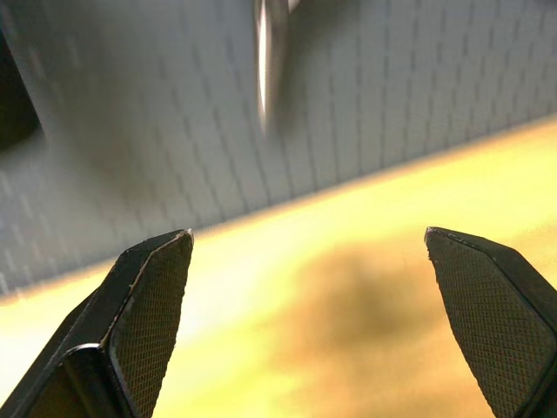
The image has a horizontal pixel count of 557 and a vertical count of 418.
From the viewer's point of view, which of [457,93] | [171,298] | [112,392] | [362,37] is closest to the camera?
[112,392]

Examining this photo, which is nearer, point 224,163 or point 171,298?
point 171,298

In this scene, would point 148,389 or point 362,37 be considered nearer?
point 148,389

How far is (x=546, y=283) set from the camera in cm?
6.7

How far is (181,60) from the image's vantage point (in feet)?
0.802

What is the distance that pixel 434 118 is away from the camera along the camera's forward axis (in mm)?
340

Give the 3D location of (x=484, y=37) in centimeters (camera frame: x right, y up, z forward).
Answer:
(18.2, 15.2, 29.2)

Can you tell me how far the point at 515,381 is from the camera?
66 mm

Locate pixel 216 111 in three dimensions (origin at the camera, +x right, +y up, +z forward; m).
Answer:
(-0.048, 0.081, 0.277)

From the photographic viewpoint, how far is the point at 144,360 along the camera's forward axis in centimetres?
6.8

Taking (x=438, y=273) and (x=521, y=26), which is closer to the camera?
(x=438, y=273)

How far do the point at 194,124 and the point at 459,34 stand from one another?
237 mm

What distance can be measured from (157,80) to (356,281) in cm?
22.0

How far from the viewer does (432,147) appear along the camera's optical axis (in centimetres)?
36.4

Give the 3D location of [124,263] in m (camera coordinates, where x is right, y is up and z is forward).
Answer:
(-0.033, -0.011, 0.074)

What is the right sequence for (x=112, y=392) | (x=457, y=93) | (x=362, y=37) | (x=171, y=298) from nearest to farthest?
(x=112, y=392)
(x=171, y=298)
(x=362, y=37)
(x=457, y=93)

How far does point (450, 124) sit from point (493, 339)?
329mm

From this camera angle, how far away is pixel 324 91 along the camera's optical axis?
0.950 feet

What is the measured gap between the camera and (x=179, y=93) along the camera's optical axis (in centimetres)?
26.0

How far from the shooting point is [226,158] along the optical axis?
1.022 ft

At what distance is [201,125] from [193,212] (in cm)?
9.5

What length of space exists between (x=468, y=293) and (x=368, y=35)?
24.4 cm
